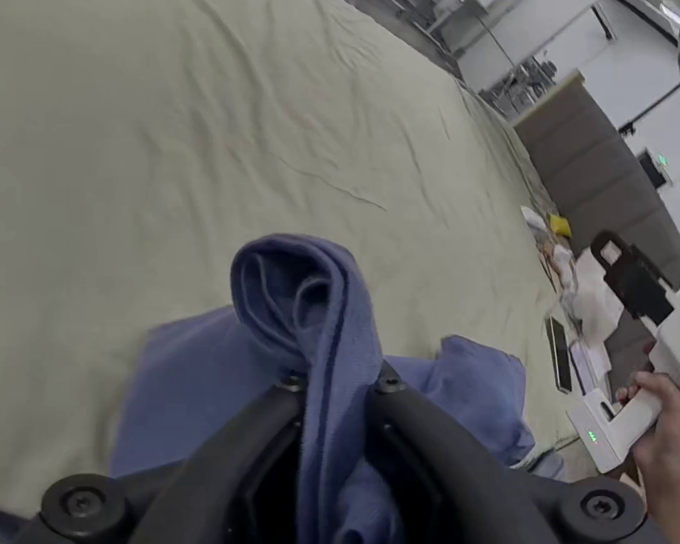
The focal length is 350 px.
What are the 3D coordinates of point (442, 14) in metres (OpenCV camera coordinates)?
(1.192, -2.916, 3.193)

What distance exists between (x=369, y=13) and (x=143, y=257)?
3.140 m

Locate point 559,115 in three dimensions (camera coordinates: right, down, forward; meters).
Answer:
(0.843, -0.562, 1.078)

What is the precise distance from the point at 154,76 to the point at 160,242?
0.211 meters

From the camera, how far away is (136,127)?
29.2 centimetres

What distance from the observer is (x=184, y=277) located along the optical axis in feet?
0.913

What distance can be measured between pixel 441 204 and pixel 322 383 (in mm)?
555

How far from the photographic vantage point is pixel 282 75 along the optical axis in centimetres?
47.3

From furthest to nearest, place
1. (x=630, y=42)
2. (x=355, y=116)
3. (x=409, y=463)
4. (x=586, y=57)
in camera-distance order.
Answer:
(x=586, y=57) > (x=630, y=42) > (x=355, y=116) > (x=409, y=463)

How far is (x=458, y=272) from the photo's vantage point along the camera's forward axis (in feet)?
1.762

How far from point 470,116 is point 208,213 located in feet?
3.066

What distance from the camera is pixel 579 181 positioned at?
99.2 centimetres

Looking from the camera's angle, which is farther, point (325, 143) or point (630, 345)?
point (630, 345)

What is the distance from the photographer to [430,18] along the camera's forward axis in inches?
139.80

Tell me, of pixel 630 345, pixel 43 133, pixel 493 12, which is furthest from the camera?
pixel 493 12

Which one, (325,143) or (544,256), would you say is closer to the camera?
(325,143)

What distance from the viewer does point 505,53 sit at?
2467 mm

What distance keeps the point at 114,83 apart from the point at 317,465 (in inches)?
15.54

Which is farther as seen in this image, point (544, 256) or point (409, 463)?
point (544, 256)

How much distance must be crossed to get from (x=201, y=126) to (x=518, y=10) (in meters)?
3.589

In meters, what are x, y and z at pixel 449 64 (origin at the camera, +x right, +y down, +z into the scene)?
(1.138, -2.090, 3.069)

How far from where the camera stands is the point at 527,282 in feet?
2.276

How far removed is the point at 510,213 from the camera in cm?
79.4
